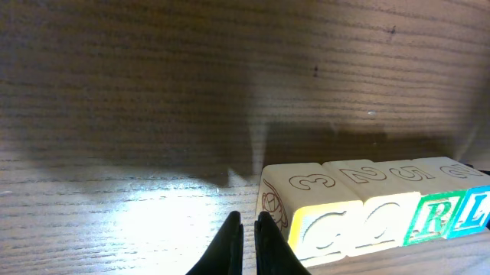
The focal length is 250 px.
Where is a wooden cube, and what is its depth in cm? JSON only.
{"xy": [314, 206], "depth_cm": 8.5}
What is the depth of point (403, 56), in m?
0.11
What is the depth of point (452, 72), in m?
0.12
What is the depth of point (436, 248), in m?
0.19
